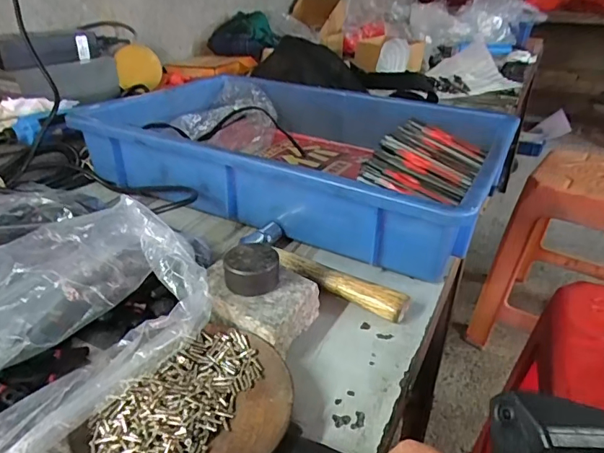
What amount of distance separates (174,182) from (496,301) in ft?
3.221

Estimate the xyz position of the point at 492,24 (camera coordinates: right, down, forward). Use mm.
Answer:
(625, -661, 1507)

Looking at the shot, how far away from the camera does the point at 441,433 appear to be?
3.260 ft

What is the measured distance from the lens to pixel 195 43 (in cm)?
94.4

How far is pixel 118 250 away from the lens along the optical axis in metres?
0.325

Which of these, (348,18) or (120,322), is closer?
(120,322)

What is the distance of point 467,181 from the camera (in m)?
0.478

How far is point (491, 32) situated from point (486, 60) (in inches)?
17.80

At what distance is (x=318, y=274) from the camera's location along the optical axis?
0.362 m

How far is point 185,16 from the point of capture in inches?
35.68

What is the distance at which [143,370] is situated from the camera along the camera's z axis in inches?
10.38

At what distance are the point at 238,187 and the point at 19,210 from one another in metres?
0.186

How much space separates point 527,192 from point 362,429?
3.107ft

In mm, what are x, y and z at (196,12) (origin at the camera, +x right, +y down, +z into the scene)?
(-212, -431, 926)

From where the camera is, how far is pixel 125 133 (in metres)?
0.458

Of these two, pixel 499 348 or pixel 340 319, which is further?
pixel 499 348

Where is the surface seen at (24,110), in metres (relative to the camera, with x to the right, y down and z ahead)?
(-0.325, -0.136, 0.539)

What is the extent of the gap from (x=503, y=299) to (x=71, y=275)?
3.686 ft

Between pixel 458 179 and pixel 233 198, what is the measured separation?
233 mm

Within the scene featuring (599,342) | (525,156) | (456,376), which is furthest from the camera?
(525,156)

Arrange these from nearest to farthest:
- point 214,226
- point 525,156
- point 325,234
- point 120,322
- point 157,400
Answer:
point 157,400 < point 120,322 < point 325,234 < point 214,226 < point 525,156

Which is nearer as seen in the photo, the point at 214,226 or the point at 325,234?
the point at 325,234

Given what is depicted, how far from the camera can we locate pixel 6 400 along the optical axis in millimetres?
250
